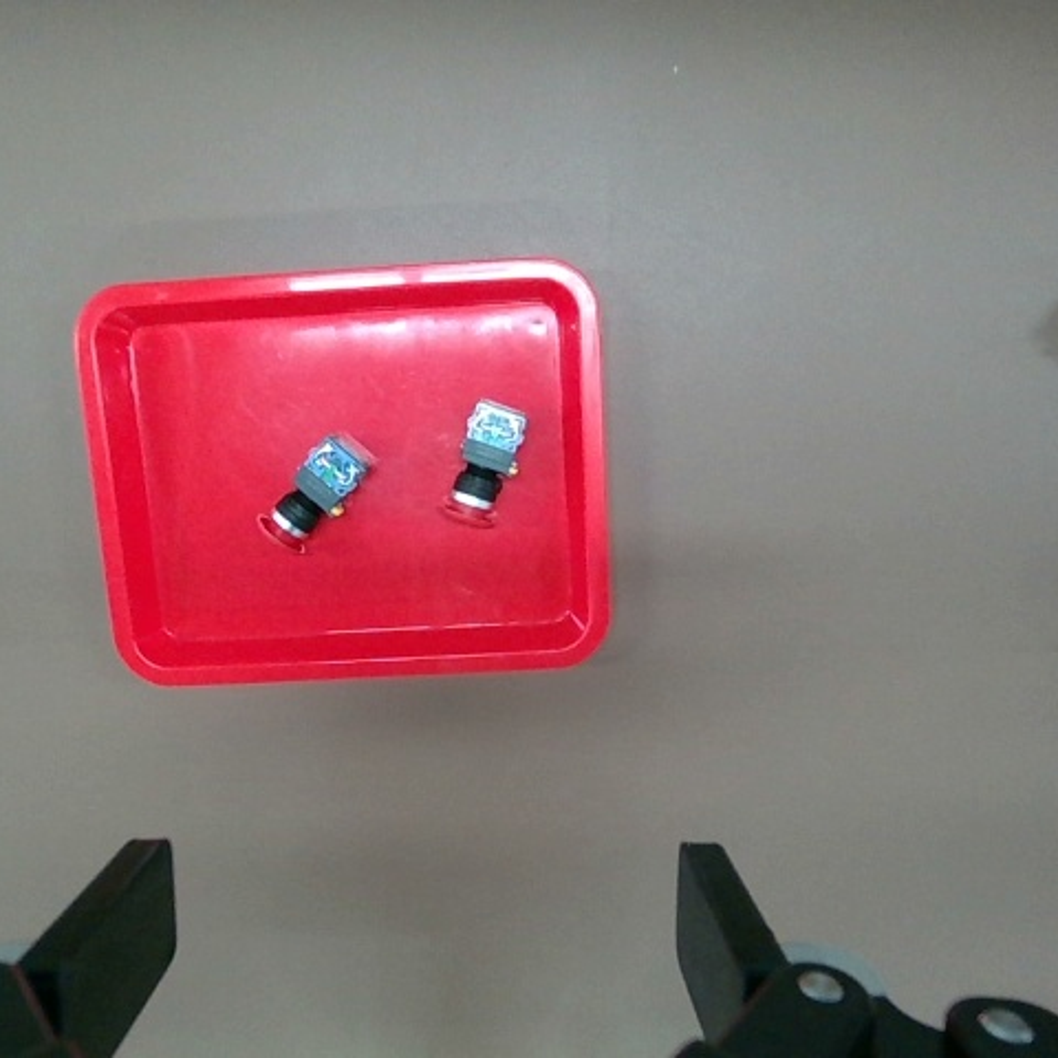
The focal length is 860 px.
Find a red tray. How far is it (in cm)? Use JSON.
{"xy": [214, 380], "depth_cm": 56.8}
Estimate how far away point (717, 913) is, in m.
0.125
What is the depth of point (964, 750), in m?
0.603
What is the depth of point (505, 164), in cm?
54.1
